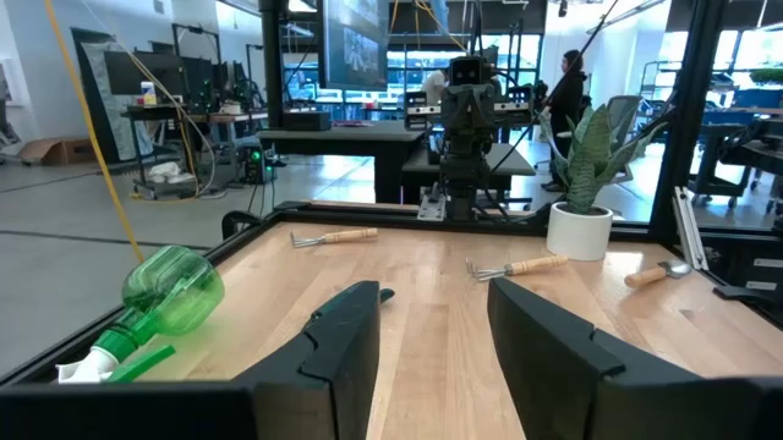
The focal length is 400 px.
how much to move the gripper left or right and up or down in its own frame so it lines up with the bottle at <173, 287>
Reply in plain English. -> The in-plane displacement from the gripper axis to the bottle at <173, 287> amounts to 23.5 cm left and 14.1 cm down.
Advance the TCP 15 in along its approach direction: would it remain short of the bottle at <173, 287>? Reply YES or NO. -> NO
